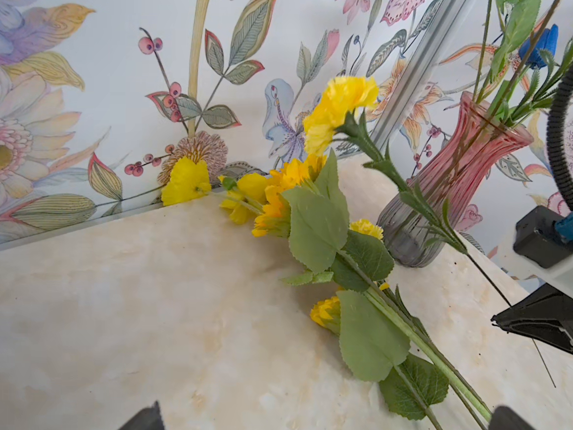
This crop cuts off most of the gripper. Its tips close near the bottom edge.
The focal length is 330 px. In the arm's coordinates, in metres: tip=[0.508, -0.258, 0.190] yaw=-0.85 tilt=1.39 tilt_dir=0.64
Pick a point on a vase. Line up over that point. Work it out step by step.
Vase: pixel (452, 175)
Where the gripper would land: below the picture
Offset right in the picture: about 0.187 m
Offset up in the picture: about 0.335 m
Picture right, in the arm's axes = (cos(yaw), sin(yaw)) = (cos(-0.85), sin(-0.85)) = (0.660, -0.751)
Picture up, in the arm's axes = (-sin(yaw), cos(yaw)) = (0.751, 0.660)
Move = offset right * picture right + offset up * picture up = 0.187 * (0.660, -0.751) + 0.335 * (0.751, 0.660) = (0.375, 0.081) m
Target = tip + move = (0.508, -0.258) + (0.375, 0.081) = (0.883, -0.177) m
Distance to move = sqrt(0.375^2 + 0.081^2) = 0.384 m
Lined up already (within 0.02 m)? 0.384 >= 0.02, so no
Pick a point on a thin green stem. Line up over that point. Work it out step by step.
Thin green stem: pixel (418, 400)
Where the gripper would land: below the picture
Offset right in the picture: about 0.160 m
Offset up in the picture: about 0.112 m
Picture right, in the arm's axes = (cos(yaw), sin(yaw)) = (cos(-0.85), sin(-0.85)) = (0.660, -0.751)
Picture up, in the arm's axes = (-sin(yaw), cos(yaw)) = (0.751, 0.660)
Move = offset right * picture right + offset up * picture up = 0.160 * (0.660, -0.751) + 0.112 * (0.751, 0.660) = (0.190, -0.046) m
Target = tip + move = (0.508, -0.258) + (0.190, -0.046) = (0.698, -0.304) m
Distance to move = sqrt(0.190^2 + (-0.046)^2) = 0.195 m
Lined up already (within 0.02 m)? 0.195 >= 0.02, so no
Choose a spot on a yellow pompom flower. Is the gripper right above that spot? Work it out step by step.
Yellow pompom flower: pixel (188, 185)
Where the gripper would land: below the picture
Offset right in the picture: about -0.108 m
Offset up in the picture: about 0.294 m
Picture right, in the arm's axes = (cos(yaw), sin(yaw)) = (cos(-0.85), sin(-0.85)) = (0.660, -0.751)
Picture up, in the arm's axes = (-sin(yaw), cos(yaw)) = (0.751, 0.660)
Move = offset right * picture right + offset up * picture up = -0.108 * (0.660, -0.751) + 0.294 * (0.751, 0.660) = (0.150, 0.275) m
Target = tip + move = (0.508, -0.258) + (0.150, 0.275) = (0.658, 0.017) m
Distance to move = sqrt(0.150^2 + 0.275^2) = 0.313 m
Lined up (within 0.02 m)? 0.313 >= 0.02, so no
